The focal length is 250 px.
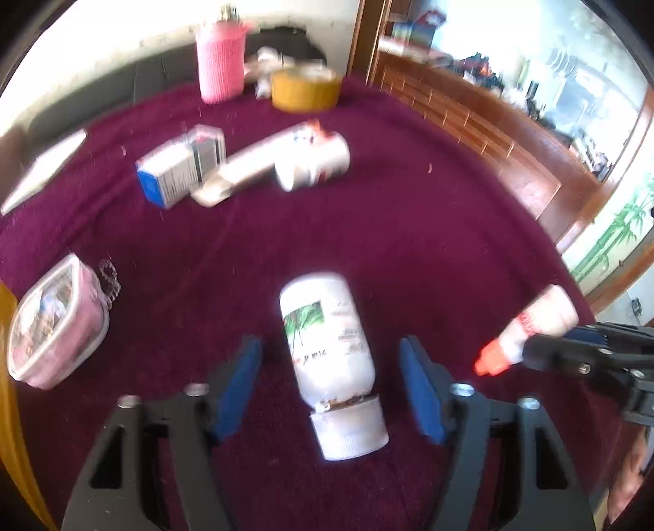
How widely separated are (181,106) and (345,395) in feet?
1.51

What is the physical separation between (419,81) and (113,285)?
1.16 m

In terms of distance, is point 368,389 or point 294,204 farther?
point 294,204

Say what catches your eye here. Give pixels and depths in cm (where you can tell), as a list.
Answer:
- pink knitted bottle (221,61)
- orange-red cap (493,360): 11.4 cm
- green leaf label (306,318): 10.1 cm
- pink lidded container (53,327)
- maroon cloth (429,245): 17.4 cm

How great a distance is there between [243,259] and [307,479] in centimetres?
12.6

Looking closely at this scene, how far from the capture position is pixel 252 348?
0.10 meters

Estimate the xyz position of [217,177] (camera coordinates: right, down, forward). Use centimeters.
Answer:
(-8.5, -7.6, 16.8)

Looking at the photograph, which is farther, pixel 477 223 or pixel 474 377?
pixel 477 223

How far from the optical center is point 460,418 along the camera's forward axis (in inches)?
2.37

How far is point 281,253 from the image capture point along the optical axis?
0.15 meters

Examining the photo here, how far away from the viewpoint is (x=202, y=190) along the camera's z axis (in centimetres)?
17.0

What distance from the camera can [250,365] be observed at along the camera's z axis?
0.300ft

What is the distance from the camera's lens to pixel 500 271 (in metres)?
0.17

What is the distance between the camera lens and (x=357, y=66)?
43.05 inches

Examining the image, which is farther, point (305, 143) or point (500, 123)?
point (500, 123)

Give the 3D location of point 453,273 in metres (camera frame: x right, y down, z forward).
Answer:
(0.089, -0.002, 0.162)

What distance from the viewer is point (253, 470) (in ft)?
0.28

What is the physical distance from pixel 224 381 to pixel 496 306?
176 mm
